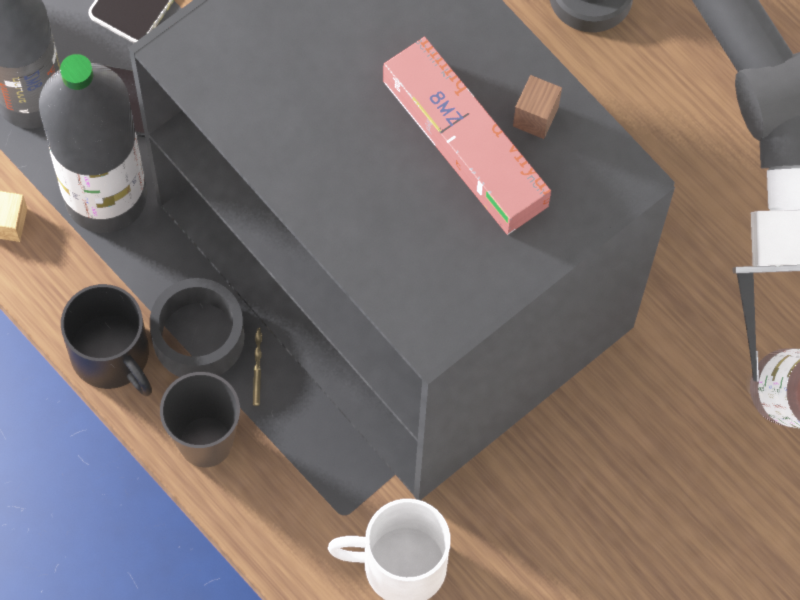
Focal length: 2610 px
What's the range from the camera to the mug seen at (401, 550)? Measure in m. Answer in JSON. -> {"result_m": 2.63}
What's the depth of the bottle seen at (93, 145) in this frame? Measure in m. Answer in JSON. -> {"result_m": 2.54}
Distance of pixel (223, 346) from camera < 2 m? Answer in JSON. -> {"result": false}
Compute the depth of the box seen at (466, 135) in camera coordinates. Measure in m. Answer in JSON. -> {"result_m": 2.34}
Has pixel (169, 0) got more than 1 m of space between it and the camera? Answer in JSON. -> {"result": true}
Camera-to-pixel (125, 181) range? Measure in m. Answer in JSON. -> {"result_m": 2.65}
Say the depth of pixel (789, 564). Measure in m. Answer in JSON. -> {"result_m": 2.64}
